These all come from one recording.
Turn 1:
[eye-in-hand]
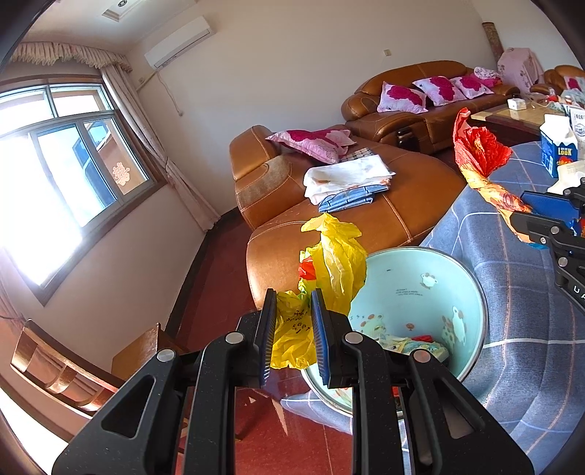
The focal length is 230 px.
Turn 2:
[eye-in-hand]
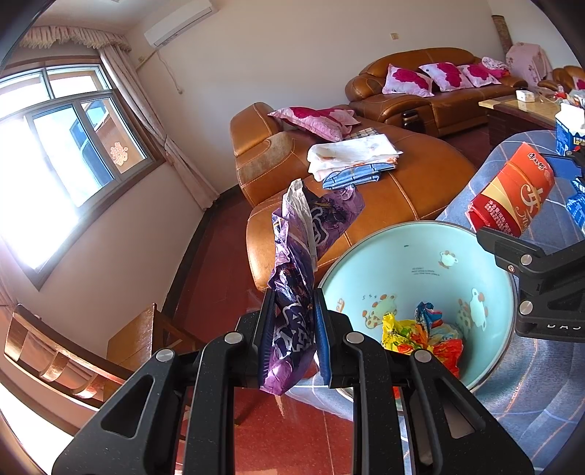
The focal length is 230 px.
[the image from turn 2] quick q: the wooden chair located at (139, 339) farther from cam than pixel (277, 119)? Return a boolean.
false

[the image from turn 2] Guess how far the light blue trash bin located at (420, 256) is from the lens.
approx. 0.28 metres

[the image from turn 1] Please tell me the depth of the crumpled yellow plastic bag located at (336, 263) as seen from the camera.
approx. 0.13 metres

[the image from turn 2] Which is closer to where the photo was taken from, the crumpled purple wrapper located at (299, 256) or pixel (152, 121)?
the crumpled purple wrapper located at (299, 256)

